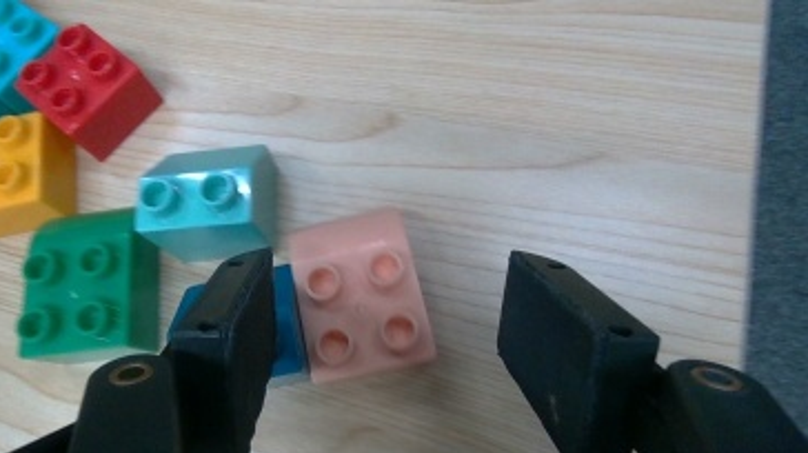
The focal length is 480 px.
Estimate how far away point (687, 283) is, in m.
0.134
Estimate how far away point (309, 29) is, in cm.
17.3
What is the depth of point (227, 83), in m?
0.171
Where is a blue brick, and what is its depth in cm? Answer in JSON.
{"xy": [205, 205], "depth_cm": 12.6}
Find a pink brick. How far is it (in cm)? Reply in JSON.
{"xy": [362, 311], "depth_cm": 12.3}
